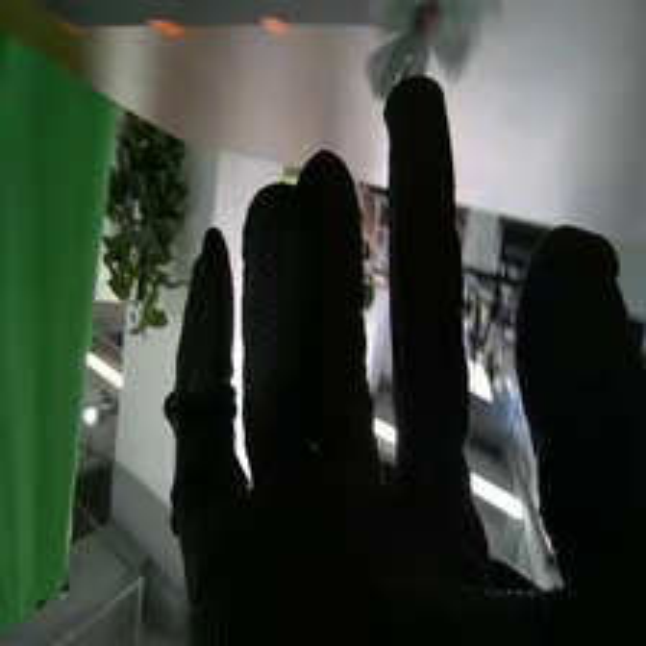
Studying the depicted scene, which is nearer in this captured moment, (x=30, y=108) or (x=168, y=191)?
(x=30, y=108)

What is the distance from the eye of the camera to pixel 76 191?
112.4 cm

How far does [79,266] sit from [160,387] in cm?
157.6

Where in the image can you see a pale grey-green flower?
(457, 41)

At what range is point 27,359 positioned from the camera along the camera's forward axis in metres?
1.034

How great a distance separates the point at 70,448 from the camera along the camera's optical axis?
1.150 meters

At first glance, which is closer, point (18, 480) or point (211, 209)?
point (18, 480)

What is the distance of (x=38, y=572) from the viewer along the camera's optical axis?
1.126 meters

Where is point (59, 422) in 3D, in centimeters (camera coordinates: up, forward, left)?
(-19.8, 111.8, 92.5)

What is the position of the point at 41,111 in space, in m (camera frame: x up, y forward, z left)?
(0.376, 1.029, 0.906)

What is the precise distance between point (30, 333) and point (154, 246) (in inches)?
60.37

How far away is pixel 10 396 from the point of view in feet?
3.310

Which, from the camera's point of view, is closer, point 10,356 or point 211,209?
point 10,356

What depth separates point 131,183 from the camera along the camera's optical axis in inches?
93.73

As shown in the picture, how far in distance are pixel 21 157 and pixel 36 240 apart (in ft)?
0.475

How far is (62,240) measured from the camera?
1.096 m

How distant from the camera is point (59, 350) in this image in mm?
1103

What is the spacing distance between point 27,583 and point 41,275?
59.5cm
